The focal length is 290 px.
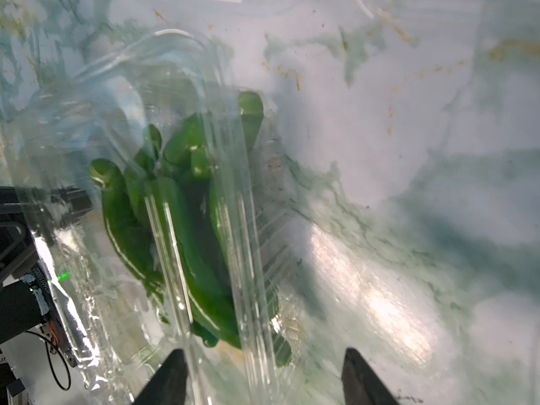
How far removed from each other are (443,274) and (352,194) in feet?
0.139

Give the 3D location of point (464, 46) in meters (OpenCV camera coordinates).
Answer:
(0.060, -0.045, 0.093)

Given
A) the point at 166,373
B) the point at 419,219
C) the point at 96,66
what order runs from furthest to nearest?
the point at 96,66
the point at 419,219
the point at 166,373

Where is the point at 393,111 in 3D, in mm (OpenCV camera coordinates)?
(44, -30, 106)

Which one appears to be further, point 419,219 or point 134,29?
point 134,29

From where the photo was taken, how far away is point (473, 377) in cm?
11.5

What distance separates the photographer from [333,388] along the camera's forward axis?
5.87 inches

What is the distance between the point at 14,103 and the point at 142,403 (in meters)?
0.331

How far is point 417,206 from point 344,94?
0.048m

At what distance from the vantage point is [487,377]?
0.368ft

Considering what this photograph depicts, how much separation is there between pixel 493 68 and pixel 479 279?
6.5 cm

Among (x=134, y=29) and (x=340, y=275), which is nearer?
(x=340, y=275)

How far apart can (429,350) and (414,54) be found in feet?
0.345

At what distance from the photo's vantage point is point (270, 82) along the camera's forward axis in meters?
0.127

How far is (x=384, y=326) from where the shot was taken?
128 mm

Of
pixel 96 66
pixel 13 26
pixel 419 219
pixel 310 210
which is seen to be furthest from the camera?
pixel 13 26

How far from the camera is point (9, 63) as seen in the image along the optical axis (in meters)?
0.255

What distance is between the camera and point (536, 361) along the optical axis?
0.339ft

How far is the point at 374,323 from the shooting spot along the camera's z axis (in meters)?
0.130

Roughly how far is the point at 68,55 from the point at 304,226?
20.6 centimetres

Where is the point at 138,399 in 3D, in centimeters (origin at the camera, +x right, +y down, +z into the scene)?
(-3.5, 4.9, 7.5)

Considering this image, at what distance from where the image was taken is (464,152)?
0.099 meters
